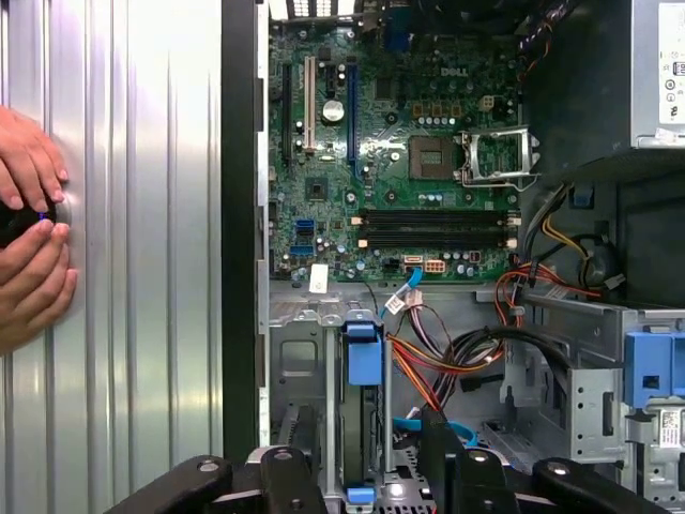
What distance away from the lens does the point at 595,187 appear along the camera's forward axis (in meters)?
0.424

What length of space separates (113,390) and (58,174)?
0.216 m

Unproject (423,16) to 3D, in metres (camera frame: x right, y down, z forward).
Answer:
(0.067, -0.205, 0.349)

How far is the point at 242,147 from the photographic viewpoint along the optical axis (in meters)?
0.246

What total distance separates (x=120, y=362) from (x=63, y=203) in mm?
164

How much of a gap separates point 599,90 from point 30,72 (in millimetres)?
500

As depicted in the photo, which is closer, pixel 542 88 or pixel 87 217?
pixel 542 88

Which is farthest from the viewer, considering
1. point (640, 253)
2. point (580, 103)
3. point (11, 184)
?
point (640, 253)

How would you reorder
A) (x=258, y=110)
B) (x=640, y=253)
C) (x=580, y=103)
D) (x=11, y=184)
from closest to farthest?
(x=258, y=110) < (x=580, y=103) < (x=11, y=184) < (x=640, y=253)

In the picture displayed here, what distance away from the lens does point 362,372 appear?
0.267 m

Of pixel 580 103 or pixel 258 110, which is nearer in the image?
pixel 258 110

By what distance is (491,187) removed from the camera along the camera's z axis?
41.3cm

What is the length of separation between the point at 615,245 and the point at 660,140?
183mm

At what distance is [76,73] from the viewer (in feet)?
1.330

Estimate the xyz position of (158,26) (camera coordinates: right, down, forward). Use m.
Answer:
(-0.179, -0.230, 0.408)

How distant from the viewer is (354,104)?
40.2 cm

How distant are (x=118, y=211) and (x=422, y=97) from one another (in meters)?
0.317

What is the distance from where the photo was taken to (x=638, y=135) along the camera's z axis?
270mm

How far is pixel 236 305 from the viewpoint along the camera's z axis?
24.7 cm

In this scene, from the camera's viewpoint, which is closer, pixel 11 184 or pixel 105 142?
pixel 11 184

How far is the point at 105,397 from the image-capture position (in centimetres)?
41.5

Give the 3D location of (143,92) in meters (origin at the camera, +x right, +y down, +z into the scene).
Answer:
(-0.194, -0.166, 0.410)

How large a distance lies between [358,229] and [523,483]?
31.2 cm
